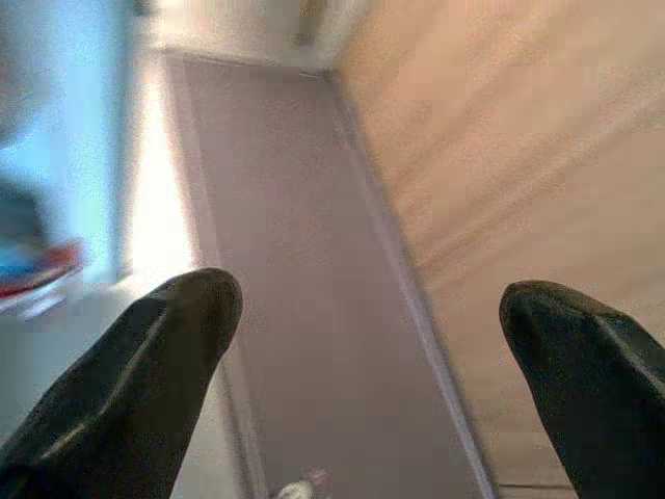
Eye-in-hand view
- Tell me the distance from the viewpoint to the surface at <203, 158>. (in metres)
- The camera is 0.838 metres from the surface at <203, 158>.
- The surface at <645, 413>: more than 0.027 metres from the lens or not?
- Yes
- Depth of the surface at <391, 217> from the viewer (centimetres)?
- Roughly 98.3 centimetres.
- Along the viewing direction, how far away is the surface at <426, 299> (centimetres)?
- 90.8 centimetres.
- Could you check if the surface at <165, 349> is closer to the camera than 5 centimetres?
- No
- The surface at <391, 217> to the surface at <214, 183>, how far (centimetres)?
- approx 40.4 centimetres
